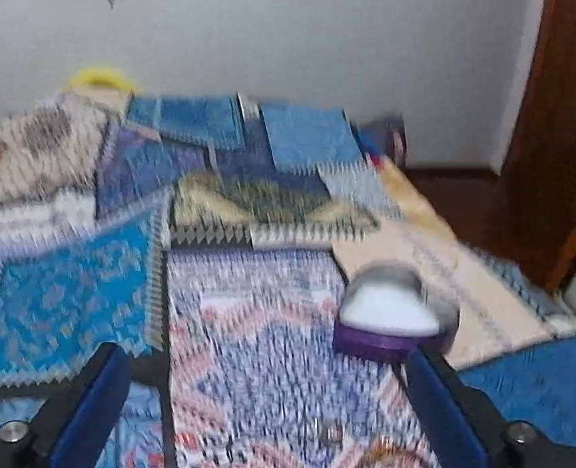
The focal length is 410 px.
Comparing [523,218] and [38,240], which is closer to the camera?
[38,240]

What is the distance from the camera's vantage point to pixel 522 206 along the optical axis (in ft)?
6.540

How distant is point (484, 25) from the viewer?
5.555 feet

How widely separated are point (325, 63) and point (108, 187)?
1.278 metres

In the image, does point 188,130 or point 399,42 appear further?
point 399,42

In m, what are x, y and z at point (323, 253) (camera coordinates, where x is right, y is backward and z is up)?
(0.037, -0.430, -0.021)

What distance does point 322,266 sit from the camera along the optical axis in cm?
41.2

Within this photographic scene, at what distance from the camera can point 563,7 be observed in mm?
1494

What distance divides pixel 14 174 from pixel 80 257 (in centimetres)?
29.7

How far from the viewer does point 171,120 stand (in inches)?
32.55

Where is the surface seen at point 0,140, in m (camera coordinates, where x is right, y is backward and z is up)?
(-0.512, -0.590, 0.172)

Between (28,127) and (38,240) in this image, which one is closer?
(38,240)

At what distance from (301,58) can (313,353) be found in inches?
57.57

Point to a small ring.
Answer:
(328, 432)

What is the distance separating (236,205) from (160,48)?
1161 millimetres

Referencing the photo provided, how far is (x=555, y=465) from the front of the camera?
5.6cm

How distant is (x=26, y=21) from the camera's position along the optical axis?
3.569 ft

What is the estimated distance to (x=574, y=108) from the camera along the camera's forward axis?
157.3 cm

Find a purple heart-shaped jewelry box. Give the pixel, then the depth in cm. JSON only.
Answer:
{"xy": [391, 321], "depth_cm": 31.8}
